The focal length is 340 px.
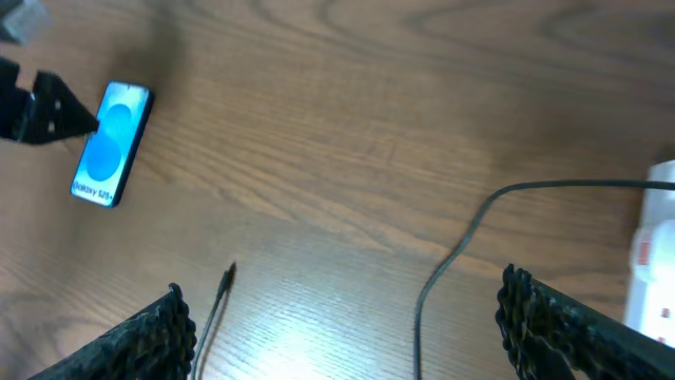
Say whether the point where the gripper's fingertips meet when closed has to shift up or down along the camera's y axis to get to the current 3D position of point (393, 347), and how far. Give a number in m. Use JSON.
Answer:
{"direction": "down", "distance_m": 0.117}

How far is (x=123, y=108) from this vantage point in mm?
434

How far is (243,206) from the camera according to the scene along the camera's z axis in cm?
38.4

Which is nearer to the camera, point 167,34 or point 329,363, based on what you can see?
point 329,363

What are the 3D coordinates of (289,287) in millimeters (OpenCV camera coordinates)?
(-47, 104, 357)

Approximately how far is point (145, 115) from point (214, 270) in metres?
0.217

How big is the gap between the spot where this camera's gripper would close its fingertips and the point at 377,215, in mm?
257

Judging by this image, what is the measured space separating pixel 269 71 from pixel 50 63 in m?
0.347

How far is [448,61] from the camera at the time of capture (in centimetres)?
35.7

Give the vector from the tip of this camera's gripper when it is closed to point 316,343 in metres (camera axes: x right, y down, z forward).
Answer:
(-0.017, 0.120, 0.247)

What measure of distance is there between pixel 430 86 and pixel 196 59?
290 mm

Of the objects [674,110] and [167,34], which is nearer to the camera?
[674,110]

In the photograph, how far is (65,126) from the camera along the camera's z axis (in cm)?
32.4

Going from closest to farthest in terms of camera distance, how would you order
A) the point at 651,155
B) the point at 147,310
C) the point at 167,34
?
the point at 147,310 → the point at 651,155 → the point at 167,34

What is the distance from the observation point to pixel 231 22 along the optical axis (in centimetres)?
42.8

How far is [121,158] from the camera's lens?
0.422 m

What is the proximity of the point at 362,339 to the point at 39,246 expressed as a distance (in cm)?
43.3

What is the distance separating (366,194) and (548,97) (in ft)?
0.655

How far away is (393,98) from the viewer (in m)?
0.364

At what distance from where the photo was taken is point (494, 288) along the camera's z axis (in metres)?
0.313

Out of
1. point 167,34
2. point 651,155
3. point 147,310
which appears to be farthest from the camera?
point 167,34

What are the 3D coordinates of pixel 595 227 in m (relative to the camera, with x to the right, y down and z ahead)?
(0.232, 0.035, 0.302)

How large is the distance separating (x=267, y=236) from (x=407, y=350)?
18.1 cm

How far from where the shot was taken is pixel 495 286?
0.313 m

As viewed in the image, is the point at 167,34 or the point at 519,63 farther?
the point at 167,34

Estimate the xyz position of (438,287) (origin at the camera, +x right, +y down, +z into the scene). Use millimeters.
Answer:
(98, 94, 324)

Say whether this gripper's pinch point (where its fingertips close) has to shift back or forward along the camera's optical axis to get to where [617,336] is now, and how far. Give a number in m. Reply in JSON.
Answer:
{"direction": "back", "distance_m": 0.034}
